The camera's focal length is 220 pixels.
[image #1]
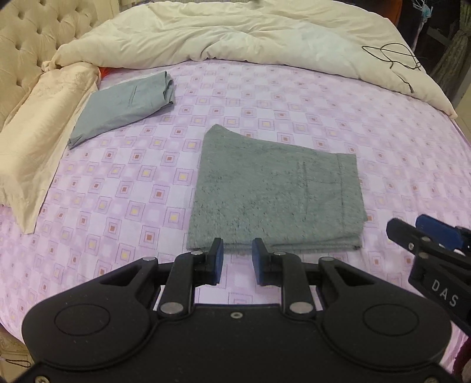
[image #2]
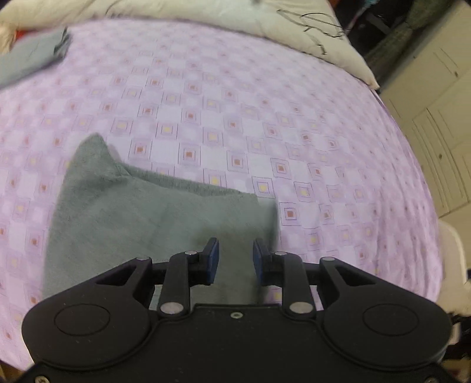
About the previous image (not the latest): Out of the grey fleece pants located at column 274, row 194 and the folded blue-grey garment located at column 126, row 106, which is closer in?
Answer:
the grey fleece pants
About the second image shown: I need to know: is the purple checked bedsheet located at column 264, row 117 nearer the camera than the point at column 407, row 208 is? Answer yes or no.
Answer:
yes
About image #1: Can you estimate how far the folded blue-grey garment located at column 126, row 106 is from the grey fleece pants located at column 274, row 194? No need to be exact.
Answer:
408 millimeters
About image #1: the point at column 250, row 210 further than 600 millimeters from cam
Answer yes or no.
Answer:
no
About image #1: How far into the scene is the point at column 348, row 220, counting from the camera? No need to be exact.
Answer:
311 millimeters
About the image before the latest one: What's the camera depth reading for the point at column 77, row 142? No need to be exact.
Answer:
417 millimeters
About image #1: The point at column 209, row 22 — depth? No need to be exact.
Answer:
660 millimeters
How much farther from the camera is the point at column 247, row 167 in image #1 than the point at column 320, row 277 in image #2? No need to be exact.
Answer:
278 millimeters
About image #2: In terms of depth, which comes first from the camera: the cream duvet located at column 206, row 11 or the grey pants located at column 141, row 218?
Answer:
the grey pants
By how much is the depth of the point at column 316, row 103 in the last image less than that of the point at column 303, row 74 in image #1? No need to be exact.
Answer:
95 millimeters
